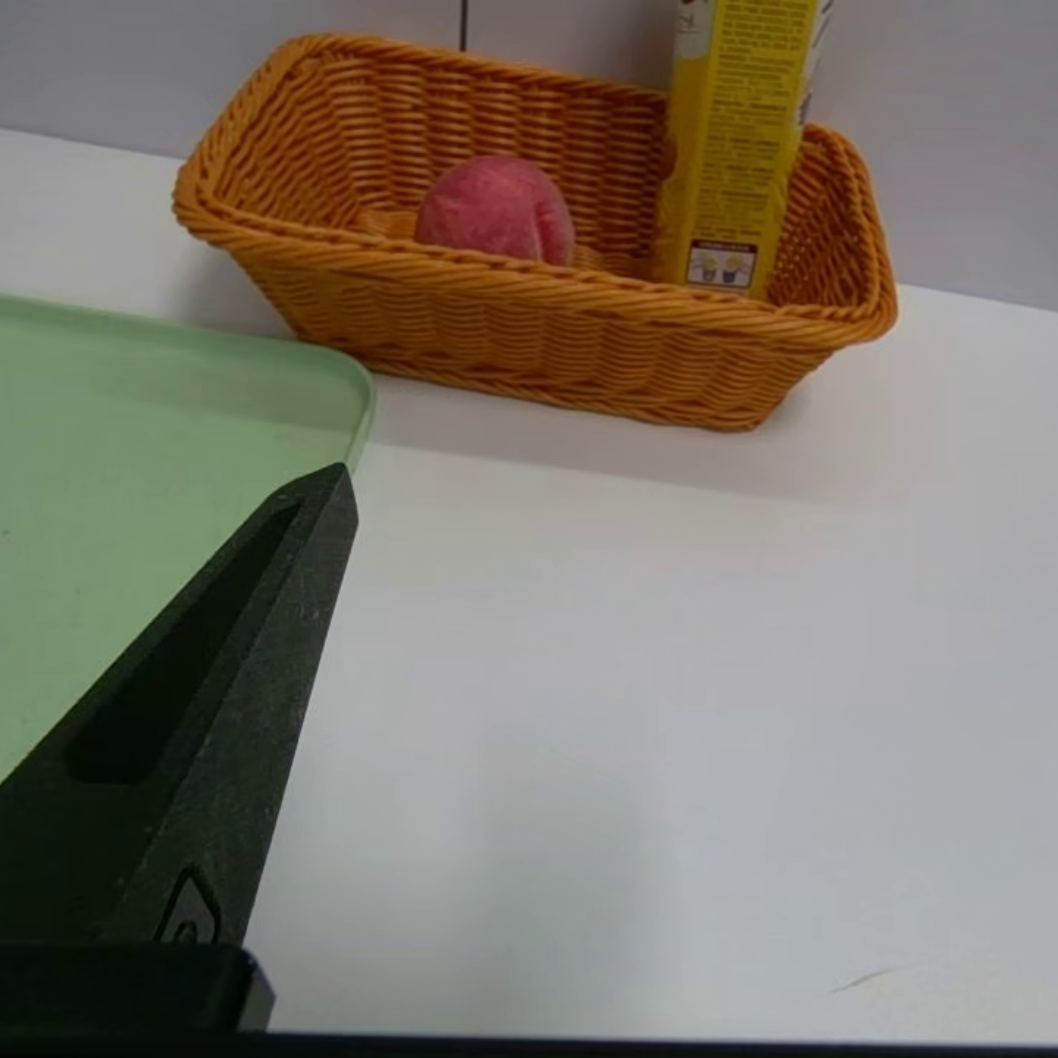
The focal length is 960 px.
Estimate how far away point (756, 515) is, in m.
0.428
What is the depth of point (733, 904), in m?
0.301
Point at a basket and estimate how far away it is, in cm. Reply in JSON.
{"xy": [360, 112], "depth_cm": 49.8}
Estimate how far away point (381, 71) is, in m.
0.490
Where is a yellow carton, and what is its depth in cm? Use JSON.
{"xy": [745, 63], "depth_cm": 38.8}
